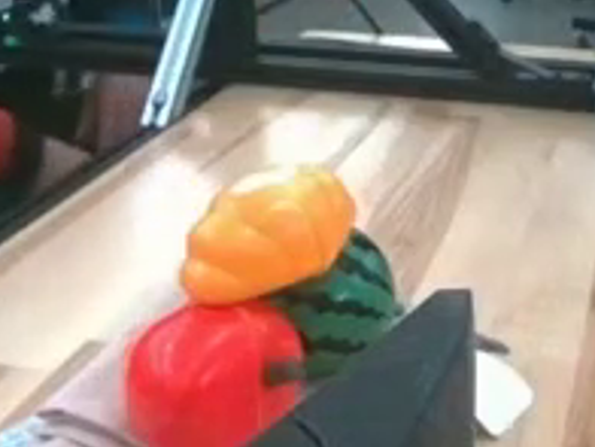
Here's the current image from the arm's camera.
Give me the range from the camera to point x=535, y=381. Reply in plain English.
16.6in or so.
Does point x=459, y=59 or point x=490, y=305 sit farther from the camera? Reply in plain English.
Point x=459, y=59 lies farther out.
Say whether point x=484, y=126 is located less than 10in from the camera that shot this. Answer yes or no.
no
